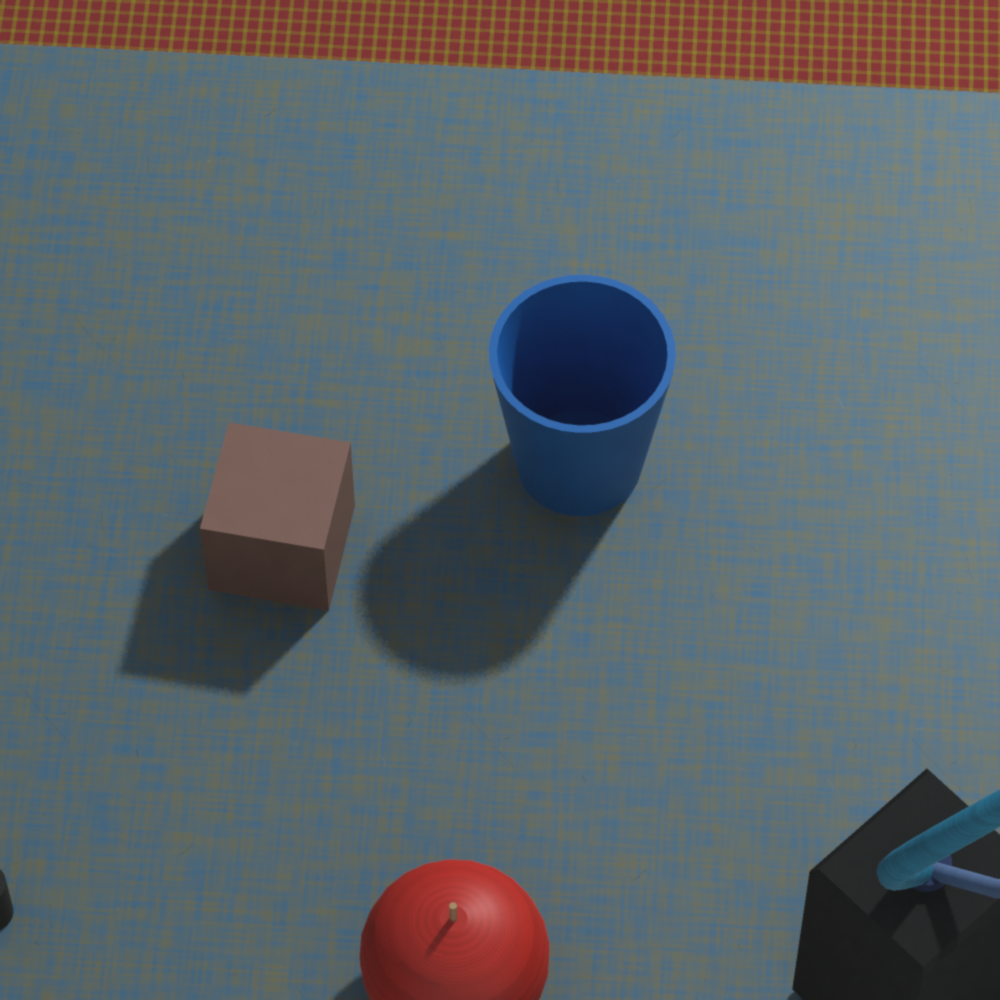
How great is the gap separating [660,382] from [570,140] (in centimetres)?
18.0

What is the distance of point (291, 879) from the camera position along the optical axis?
142.7 centimetres

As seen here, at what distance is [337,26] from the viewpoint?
2722 millimetres

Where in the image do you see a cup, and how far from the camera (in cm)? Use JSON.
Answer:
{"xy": [581, 379], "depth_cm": 150.6}

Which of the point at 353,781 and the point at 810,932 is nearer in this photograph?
the point at 810,932

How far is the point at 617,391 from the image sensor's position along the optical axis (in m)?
1.504

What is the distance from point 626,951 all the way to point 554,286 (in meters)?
0.242

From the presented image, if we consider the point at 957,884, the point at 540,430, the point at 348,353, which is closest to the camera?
the point at 957,884

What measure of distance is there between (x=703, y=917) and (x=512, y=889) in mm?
85

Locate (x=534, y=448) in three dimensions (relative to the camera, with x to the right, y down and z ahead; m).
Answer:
(0.012, -0.019, 1.457)

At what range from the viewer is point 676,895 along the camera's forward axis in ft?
4.670

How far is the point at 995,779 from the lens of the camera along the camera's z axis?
1446 mm

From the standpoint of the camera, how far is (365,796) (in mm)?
1443

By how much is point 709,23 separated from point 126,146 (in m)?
1.185

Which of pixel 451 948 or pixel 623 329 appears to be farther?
pixel 623 329

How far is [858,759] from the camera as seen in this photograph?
1.450 metres

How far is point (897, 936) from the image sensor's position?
130.5cm

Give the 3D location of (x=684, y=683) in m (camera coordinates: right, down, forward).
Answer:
(0.067, 0.067, 1.466)
